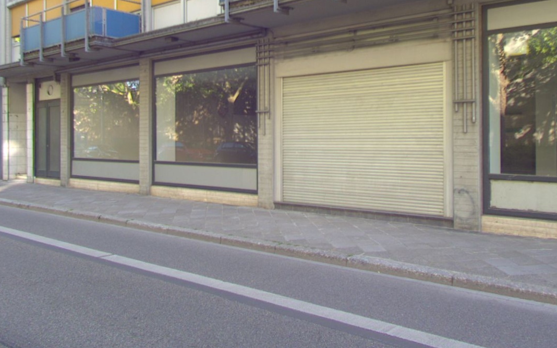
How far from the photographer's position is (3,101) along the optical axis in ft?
58.8

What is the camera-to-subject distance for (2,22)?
17770 millimetres

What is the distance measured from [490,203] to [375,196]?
1898 mm

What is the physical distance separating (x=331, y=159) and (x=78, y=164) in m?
8.90

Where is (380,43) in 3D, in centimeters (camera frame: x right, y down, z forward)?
(176, -220, 893)

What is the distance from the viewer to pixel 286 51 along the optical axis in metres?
10.2

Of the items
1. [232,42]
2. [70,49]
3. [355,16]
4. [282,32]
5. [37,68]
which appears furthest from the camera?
[37,68]

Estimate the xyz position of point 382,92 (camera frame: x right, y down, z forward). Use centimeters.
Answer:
(178, -137, 900)

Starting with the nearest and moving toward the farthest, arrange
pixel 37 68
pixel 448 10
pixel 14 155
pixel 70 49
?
pixel 448 10, pixel 70 49, pixel 37 68, pixel 14 155

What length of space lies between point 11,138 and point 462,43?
15.8 metres

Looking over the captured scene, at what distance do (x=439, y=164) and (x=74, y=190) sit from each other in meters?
10.8

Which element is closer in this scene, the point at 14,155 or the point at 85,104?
the point at 85,104

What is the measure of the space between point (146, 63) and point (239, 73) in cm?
252

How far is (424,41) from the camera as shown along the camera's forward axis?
8.42 m

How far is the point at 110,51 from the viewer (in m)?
12.7

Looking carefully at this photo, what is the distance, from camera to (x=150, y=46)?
472 inches

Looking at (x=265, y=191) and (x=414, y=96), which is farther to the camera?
(x=265, y=191)

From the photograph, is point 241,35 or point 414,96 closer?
point 414,96

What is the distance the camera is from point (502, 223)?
26.1ft

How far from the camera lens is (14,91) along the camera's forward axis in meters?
17.9

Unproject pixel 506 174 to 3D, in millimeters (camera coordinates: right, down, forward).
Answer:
(3310, -3, 7833)

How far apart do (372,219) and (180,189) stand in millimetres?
5069

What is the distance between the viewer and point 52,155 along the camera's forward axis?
16091mm
